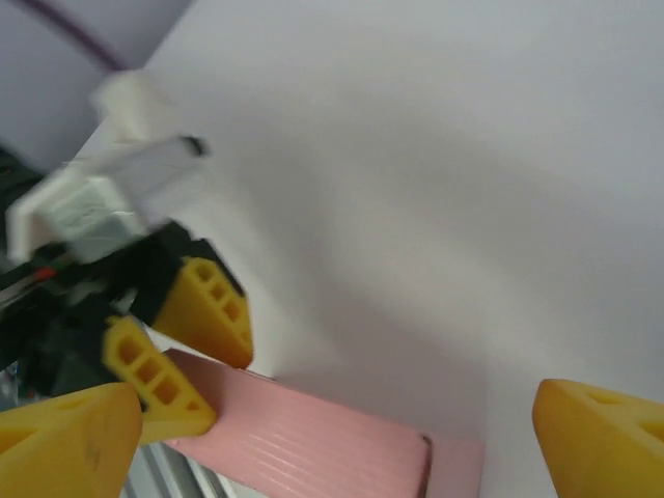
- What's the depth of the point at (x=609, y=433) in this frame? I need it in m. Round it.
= 0.07
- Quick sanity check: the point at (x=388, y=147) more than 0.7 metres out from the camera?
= no
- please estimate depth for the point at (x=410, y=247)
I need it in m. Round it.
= 0.28
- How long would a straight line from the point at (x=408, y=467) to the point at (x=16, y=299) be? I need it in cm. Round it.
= 16
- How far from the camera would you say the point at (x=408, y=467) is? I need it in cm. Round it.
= 14
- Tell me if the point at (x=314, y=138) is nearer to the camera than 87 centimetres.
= yes
